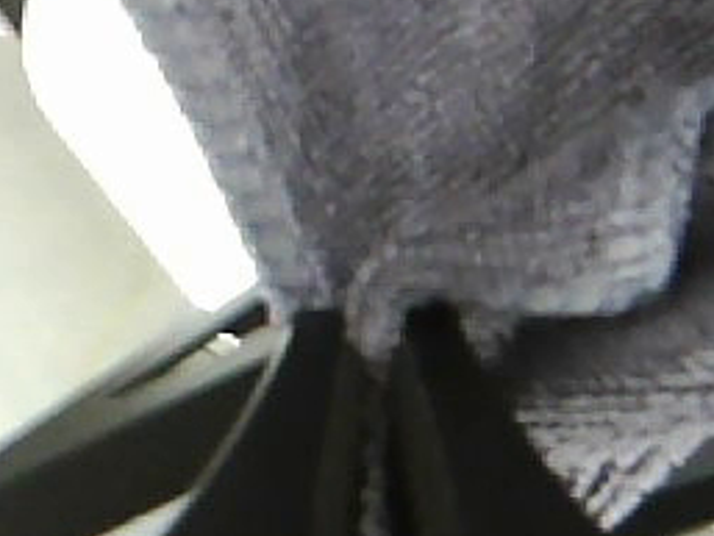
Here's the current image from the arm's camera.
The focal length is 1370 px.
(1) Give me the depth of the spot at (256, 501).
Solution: 89 millimetres.
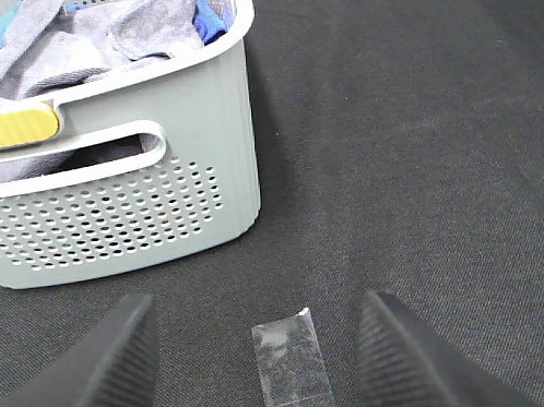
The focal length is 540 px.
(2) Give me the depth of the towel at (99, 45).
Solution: 502 millimetres.
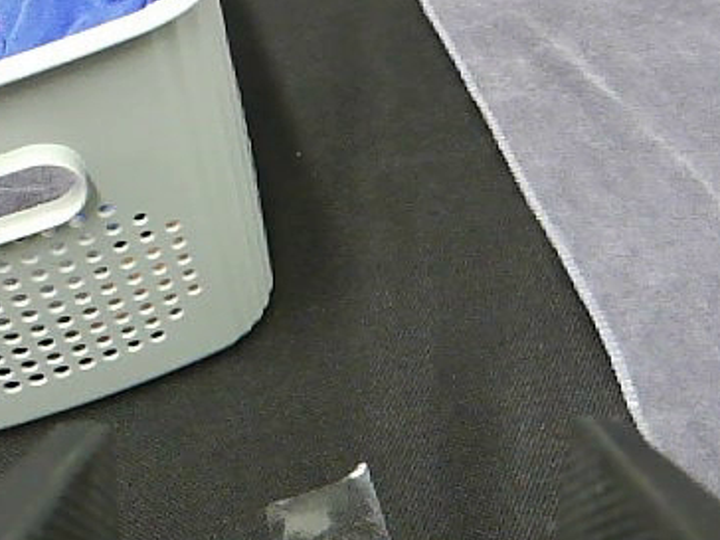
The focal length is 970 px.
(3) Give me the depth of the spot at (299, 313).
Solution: 457 millimetres.
